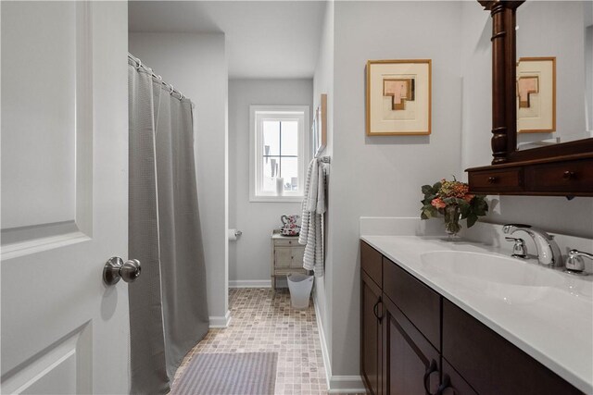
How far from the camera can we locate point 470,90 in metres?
1.52

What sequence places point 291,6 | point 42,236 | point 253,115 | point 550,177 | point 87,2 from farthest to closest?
point 253,115 → point 291,6 → point 550,177 → point 87,2 → point 42,236

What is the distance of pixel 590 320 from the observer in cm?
55

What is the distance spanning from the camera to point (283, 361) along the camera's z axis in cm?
188

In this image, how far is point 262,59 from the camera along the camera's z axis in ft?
9.30

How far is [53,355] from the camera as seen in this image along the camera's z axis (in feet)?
1.57

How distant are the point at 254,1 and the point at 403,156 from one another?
1.53 meters

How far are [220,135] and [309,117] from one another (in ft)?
4.40

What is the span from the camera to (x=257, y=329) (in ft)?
7.61

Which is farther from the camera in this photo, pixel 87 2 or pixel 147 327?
pixel 147 327

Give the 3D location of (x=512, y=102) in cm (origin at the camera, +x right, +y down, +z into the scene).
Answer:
(86, -38, 112)

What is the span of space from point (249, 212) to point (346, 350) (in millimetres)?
2066

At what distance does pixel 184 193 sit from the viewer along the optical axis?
208 cm

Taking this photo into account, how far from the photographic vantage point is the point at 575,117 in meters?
0.88

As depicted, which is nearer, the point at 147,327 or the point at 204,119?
the point at 147,327

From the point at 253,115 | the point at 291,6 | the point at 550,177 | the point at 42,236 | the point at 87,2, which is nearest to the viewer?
the point at 42,236

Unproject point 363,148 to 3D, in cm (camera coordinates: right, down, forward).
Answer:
(38, -28, 160)

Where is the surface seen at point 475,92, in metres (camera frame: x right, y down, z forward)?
(0.94, -0.55, 1.47)

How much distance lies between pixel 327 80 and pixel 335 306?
57.0 inches

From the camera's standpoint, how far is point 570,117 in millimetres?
903

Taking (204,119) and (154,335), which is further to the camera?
(204,119)

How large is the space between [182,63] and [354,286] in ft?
7.15

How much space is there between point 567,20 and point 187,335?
2.55 m
